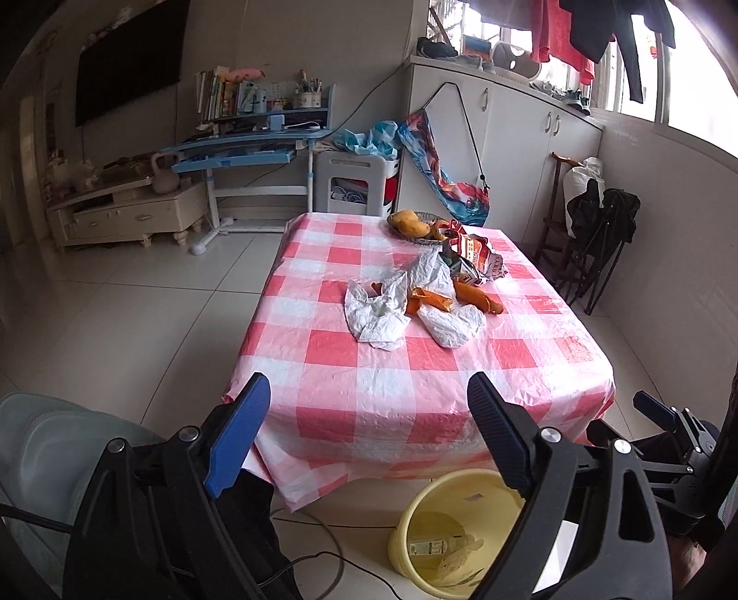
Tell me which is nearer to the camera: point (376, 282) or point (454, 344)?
point (454, 344)

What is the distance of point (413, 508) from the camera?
0.991 ft

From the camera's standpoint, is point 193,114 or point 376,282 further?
point 193,114

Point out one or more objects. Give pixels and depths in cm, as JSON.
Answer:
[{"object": "torn snack bag", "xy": [478, 259], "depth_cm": 42.9}, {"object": "checkered tabletop", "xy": [415, 369], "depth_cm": 29.5}]

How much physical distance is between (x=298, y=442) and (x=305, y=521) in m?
0.360

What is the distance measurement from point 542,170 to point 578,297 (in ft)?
2.410

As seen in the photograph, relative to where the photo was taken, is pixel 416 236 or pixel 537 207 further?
pixel 537 207

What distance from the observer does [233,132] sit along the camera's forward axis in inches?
46.83

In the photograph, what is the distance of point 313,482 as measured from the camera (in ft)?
1.128

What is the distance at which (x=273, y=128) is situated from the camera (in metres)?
1.018

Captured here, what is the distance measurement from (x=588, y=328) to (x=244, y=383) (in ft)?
4.694

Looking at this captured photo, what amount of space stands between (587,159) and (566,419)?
1691 mm

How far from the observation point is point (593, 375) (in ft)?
0.932

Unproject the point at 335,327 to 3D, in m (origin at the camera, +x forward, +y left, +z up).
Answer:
(0.339, 0.038, -0.033)

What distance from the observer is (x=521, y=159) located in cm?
122.1

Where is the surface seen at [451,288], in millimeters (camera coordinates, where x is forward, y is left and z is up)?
(394, -122, 17)

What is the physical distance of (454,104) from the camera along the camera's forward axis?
3.515 ft

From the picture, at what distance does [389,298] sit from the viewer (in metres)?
0.365
